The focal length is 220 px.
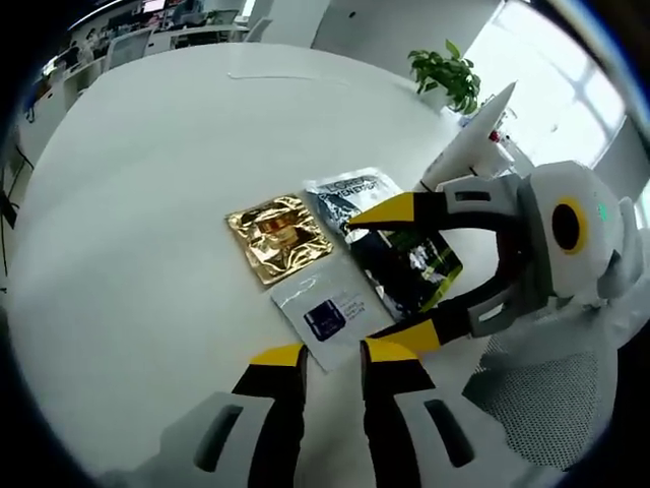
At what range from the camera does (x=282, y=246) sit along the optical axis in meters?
0.154

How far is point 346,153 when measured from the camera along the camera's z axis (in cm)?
24.9

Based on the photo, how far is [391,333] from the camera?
12.2 cm

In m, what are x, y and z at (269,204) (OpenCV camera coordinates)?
(-0.049, -0.031, 0.169)

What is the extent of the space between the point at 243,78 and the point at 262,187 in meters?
0.309

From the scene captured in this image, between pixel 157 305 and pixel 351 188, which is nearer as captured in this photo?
pixel 157 305

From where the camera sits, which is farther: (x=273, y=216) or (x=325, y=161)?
(x=325, y=161)

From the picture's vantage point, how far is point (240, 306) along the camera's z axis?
4.85 inches

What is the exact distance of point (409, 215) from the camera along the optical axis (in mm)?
130

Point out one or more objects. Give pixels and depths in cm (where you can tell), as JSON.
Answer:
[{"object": "dark sachet", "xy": [401, 256], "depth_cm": 18.5}, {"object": "gold foil sachet", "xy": [278, 237], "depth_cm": 15.6}, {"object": "white sachet", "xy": [330, 313], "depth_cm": 14.2}, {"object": "white round bench", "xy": [142, 203]}, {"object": "potted plant", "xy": [449, 73]}, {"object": "mesh chair", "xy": [538, 391]}]

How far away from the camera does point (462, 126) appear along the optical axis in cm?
85.5

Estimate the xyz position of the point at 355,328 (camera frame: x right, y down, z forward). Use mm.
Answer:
(18, 60, 142)

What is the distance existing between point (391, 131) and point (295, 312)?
1.159ft

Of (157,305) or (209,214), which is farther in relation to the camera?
(209,214)

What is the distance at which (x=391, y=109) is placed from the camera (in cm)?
44.0

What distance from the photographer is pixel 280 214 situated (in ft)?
0.549

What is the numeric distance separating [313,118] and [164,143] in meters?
0.203

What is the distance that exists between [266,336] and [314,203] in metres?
0.114
